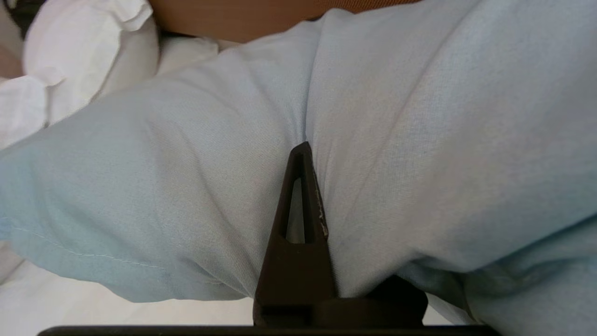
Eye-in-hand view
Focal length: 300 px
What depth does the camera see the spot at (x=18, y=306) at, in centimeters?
I'd estimate 66.1 cm.
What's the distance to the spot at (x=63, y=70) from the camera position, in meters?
Maybe 0.632 m.
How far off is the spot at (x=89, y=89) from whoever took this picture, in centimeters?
That's 63.8 cm.
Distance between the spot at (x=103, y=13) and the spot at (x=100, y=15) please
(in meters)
It comes to 0.009 m.
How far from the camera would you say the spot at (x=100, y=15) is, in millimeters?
The spot at (x=100, y=15) sits about 649 mm away.
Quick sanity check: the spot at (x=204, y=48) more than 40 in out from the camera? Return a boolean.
false
